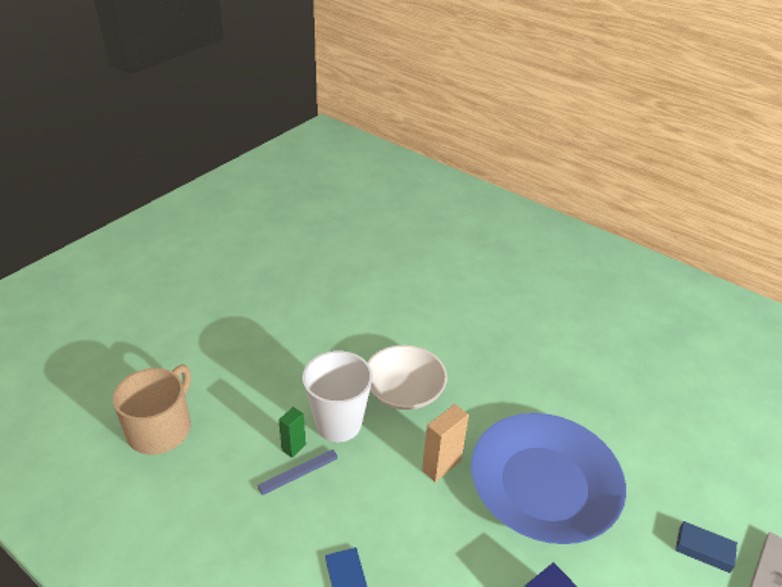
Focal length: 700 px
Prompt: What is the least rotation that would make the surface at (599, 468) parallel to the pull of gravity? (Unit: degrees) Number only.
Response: 61

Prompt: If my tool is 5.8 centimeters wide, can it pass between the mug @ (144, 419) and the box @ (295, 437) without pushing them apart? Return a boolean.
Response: True

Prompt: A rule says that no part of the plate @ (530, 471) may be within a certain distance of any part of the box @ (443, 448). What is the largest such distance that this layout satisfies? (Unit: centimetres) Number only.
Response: 1.1

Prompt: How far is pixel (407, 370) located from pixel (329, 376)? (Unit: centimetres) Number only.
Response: 12.0

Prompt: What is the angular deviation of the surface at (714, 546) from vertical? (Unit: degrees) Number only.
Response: 90

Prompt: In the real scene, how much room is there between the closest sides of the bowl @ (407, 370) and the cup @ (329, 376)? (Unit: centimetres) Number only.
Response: 1.4

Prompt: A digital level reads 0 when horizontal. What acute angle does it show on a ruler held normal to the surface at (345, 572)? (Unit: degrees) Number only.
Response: 90

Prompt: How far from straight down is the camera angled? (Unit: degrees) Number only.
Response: 49

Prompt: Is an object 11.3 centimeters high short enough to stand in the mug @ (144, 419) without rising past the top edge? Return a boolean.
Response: False

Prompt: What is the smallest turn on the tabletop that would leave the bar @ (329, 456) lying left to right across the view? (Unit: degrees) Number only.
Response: 32

